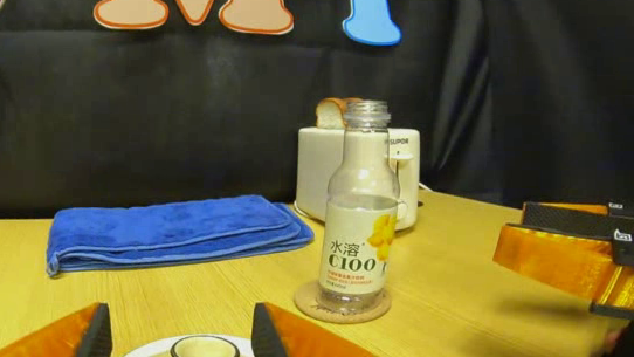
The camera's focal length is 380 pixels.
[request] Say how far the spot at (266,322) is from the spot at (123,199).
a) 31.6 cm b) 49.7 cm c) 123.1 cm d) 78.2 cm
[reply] b)
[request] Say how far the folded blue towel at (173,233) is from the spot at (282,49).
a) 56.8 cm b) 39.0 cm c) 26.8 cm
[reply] b)
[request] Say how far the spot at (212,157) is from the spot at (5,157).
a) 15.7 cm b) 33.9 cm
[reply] b)
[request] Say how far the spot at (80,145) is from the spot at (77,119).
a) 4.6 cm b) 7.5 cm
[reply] a)
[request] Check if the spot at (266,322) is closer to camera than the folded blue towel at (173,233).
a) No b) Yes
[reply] b)
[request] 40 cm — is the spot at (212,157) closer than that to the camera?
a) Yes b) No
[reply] b)
